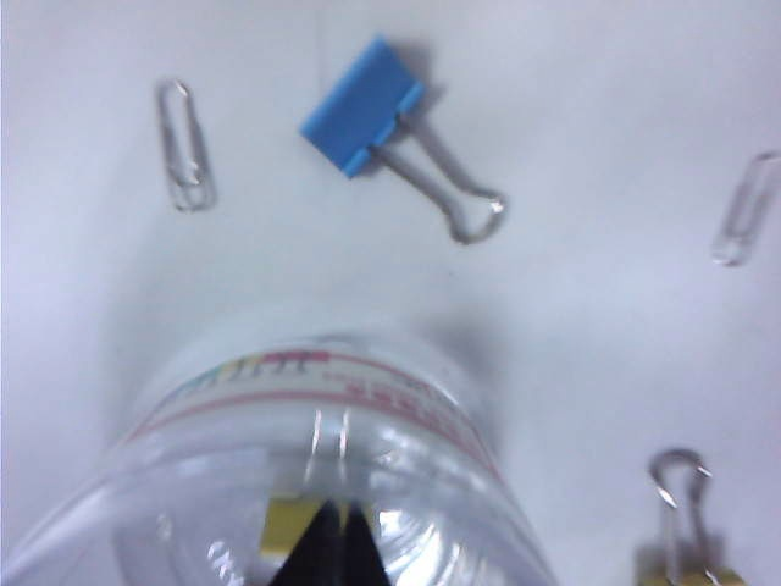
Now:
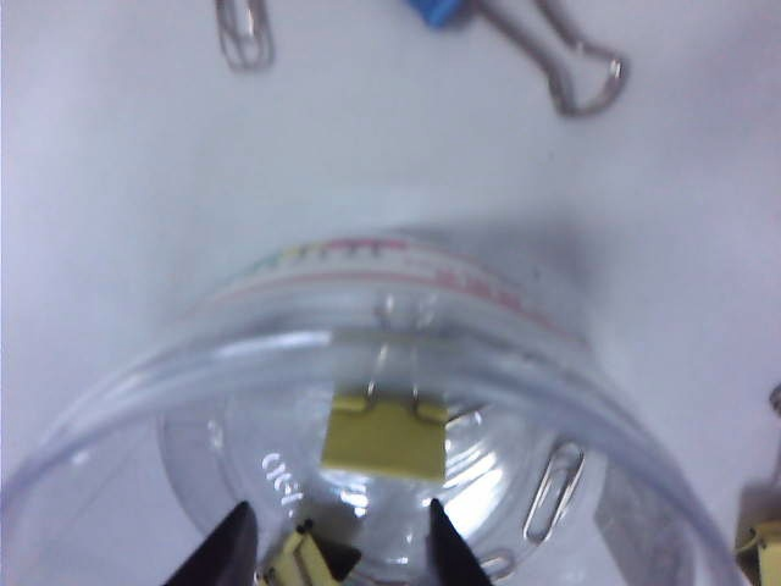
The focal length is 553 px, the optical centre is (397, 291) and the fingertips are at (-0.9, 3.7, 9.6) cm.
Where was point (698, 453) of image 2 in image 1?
[594, 518]
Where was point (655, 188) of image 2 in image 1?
[537, 297]
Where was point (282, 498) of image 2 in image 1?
[227, 583]
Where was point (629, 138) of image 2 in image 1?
[512, 258]
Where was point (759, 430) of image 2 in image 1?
[643, 496]
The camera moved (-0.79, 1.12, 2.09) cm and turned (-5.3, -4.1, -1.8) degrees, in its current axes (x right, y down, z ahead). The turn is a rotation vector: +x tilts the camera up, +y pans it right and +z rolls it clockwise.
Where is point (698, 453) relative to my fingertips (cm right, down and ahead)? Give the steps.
Match in image 1: (594, 518)
Lens distortion: small
With the camera's turn undone = (594, 518) rotated by (5.3, 4.1, 1.8) degrees = (626, 472)
Shift in x = 626 - 698 = -72 px
Pixels from centre = 626 - 397 = 229 px
Depth = (focal length · move right - pixels from centre · move ahead) / shift = (553 · (-0.79) - 229 · 2.09) / (-72) = (-436.87 - 478.61) / (-72) = -915.48 / (-72) = 12.7 cm
Right of the camera = (x - centre x) · depth / focal length = (698 - 397) · 12.7 / 553 = 6.9 cm
Down from the camera = (y - centre y) · depth / focal length = (453 - 291) · 12.7 / 553 = 3.7 cm
Offset = (right, down, depth) - fingertips = (6.9, 3.7, 12.7) - (-0.9, 3.7, 9.6) = (7.8, 0.0, 3.1) cm
If I closed now, would that point be between the fingertips? no
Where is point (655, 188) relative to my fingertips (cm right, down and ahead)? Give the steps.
Match in image 1: (537, 297)
Lens distortion: small
With the camera's turn undone = (537, 297) rotated by (5.3, 4.1, 1.8) degrees = (581, 250)
Shift in x = 581 - 655 = -74 px
Pixels from centre = 581 - 397 = 184 px
Depth = (focal length · move right - pixels from centre · move ahead) / shift = (553 · (-0.79) - 184 · 2.09) / (-74) = (-436.87 - 384.56) / (-74) = -821.43 / (-74) = 11.1 cm
Right of the camera = (x - centre x) · depth / focal length = (655 - 397) · 11.1 / 553 = 5.2 cm
Down from the camera = (y - centre y) · depth / focal length = (188 - 291) · 11.1 / 553 = -2.1 cm
Offset = (right, down, depth) - fingertips = (5.2, -2.1, 11.1) - (-0.9, 3.7, 9.6) = (6.1, -5.8, 1.5) cm
If I closed now, would that point be between the fingertips? no
